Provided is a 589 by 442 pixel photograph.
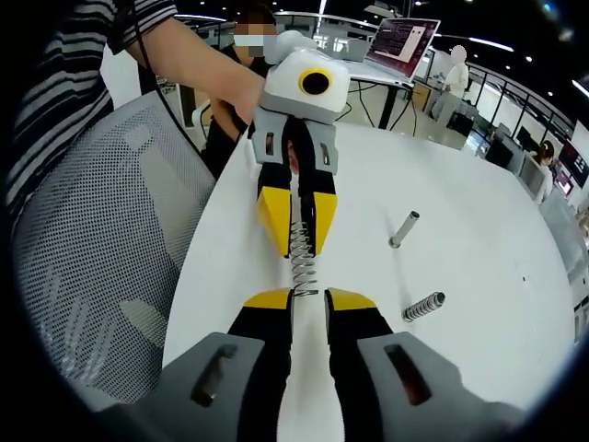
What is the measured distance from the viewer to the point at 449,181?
39.4cm

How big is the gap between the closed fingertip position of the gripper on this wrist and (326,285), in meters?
0.07

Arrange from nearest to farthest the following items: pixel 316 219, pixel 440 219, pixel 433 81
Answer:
1. pixel 316 219
2. pixel 440 219
3. pixel 433 81

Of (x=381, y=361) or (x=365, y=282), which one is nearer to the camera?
(x=381, y=361)

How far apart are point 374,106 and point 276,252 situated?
3242 millimetres

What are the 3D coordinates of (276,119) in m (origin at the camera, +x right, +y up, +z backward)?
(-0.024, 0.083, -0.164)

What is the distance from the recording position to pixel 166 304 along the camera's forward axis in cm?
16.7

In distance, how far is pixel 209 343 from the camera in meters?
0.05

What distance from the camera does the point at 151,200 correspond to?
0.576 feet

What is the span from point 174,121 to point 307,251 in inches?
10.04

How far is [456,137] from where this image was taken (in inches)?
118.79

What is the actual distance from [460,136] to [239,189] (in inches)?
198.60

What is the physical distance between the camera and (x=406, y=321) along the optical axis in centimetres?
16.4

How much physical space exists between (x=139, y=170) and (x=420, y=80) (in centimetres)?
549.9

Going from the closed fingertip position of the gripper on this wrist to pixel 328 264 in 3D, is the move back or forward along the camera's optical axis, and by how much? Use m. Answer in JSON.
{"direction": "forward", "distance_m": 0.085}

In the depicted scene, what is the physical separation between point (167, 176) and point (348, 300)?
9.51 inches

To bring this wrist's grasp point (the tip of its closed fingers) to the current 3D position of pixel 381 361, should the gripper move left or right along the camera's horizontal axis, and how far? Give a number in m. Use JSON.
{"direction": "right", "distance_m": 0.020}

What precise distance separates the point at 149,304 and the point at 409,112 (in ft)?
15.04

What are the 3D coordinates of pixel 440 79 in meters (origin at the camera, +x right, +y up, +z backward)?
(3.501, 3.332, -3.182)

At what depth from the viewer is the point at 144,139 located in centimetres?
16.3

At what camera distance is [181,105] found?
200.4 centimetres

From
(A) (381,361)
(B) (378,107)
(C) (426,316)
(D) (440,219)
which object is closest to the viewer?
(A) (381,361)

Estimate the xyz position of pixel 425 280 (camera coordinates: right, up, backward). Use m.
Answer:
(0.157, -0.090, -0.202)

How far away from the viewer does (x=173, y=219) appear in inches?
8.11

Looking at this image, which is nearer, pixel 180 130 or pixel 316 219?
pixel 316 219

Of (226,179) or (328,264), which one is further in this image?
(226,179)

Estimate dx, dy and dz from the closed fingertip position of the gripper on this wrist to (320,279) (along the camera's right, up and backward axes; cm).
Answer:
(1.5, -1.1, -7.1)
